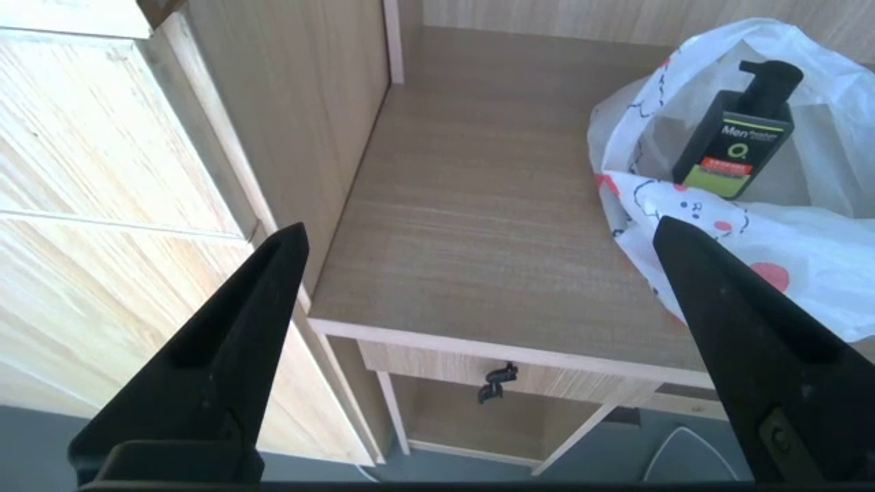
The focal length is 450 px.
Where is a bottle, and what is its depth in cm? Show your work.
Position in the image: (740, 130)
Opposite edges: (708, 107), (775, 152)
Apparent size = √((775 − 708)² + (152 − 107)²) = 81 px
Physical size ≈ 7.0 cm
Distance = focal length × physical size / apparent size = 450 × 7.0 / 81 = 38.9 cm
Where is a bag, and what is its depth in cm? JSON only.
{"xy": [820, 260], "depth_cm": 30.7}
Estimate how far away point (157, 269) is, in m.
0.334
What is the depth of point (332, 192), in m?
0.409
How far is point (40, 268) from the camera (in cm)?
36.0
